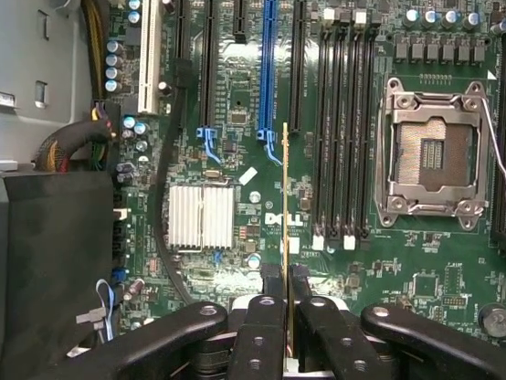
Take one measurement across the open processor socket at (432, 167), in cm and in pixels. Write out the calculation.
True size: about 8.4 cm
Edge pixels: (430, 216), (436, 94)
Apparent size = sqrt((436 - 430)^2 + (216 - 94)^2) = 122 px
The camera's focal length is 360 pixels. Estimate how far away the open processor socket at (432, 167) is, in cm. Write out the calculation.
Depth = focal length * true size / apparent size = 360 * 8.4 / 122 = 24.8 cm
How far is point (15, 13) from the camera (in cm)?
17.7
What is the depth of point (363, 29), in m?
0.238
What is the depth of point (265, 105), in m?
0.246
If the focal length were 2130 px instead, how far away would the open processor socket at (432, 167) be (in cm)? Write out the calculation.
Depth = focal length * true size / apparent size = 2130 * 8.4 / 122 = 146.7 cm
